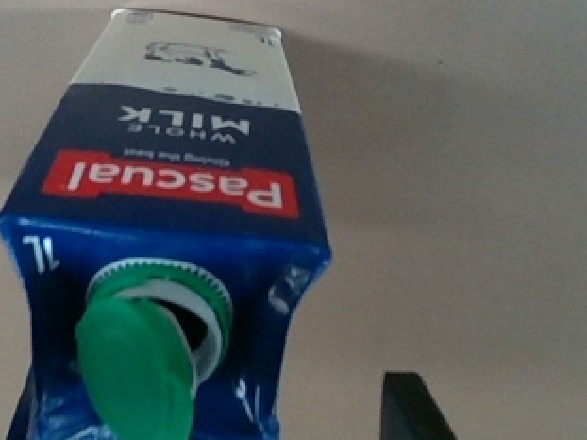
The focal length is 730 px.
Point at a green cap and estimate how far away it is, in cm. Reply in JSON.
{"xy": [142, 372], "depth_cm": 13.8}
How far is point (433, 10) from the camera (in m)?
0.32
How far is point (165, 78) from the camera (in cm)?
23.5
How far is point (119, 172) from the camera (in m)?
0.17
